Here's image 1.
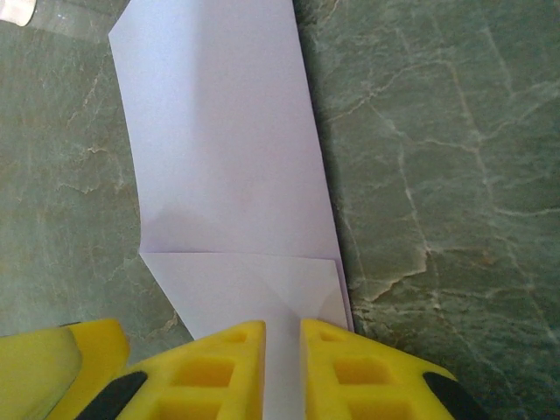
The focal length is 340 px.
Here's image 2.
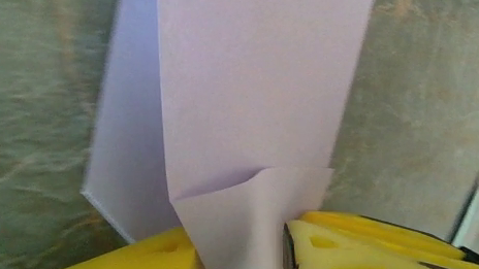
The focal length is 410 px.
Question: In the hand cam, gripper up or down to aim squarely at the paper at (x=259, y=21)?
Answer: Up.

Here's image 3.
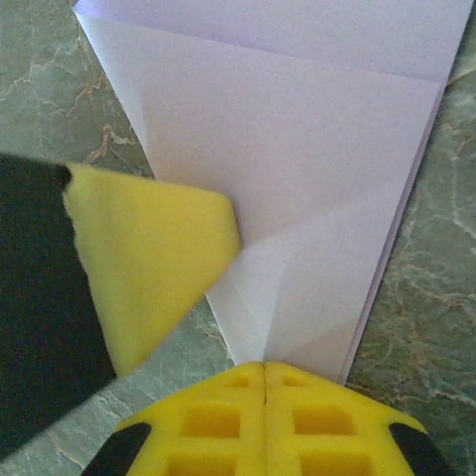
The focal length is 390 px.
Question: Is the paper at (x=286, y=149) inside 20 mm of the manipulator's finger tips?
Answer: Nope.

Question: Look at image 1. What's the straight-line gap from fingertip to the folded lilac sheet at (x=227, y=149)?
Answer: 58 mm.

